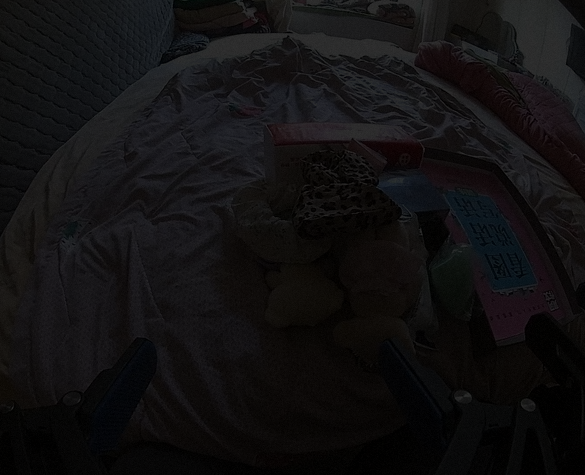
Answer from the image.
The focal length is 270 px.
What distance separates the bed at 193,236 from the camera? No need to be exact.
approximately 10in
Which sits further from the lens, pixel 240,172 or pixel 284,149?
pixel 240,172
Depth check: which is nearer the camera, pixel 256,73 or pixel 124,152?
pixel 124,152
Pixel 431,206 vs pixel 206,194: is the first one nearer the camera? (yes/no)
yes
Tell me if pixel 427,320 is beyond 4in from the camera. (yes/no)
yes
